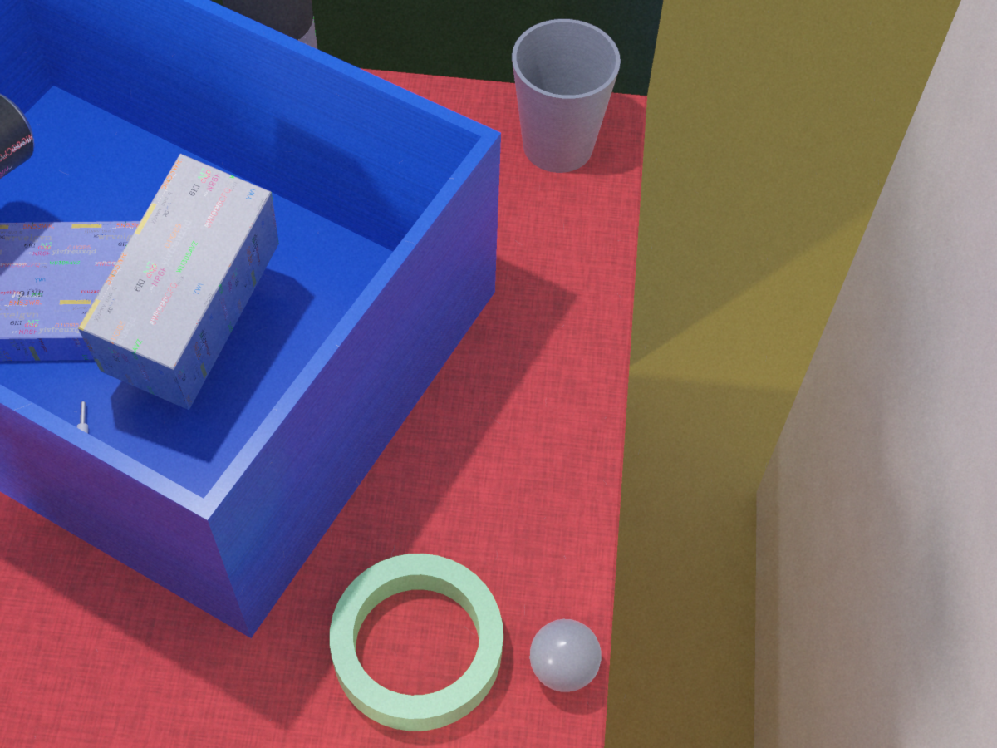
1. The ball at (565, 655) and the cup at (564, 71): how much farther off is the second one?
That's about 9.0 in.
2. Quick one: depth of the box at (182, 282)?
Approximately 33.2 in.
3. Depth estimate for the point at (67, 120), please.
41.2 in or so.
4. Can you tell how far the point at (670, 314) is from the camera?
The camera is 70.2 in from the point at (670, 314).
5. Give me the range from the camera to the point at (305, 319).
Approximately 37.7 in.
